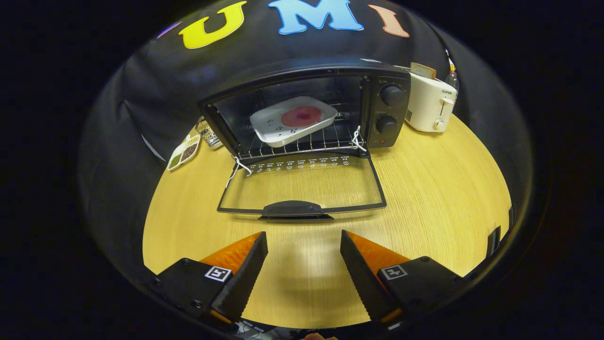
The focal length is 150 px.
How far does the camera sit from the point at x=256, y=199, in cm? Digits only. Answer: 24.9
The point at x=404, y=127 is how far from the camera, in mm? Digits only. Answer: 331
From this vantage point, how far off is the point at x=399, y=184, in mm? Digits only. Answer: 219
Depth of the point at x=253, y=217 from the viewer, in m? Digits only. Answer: 0.225
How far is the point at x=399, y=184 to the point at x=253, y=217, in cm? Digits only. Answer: 24.9
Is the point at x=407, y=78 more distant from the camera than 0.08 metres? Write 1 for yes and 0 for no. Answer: 1
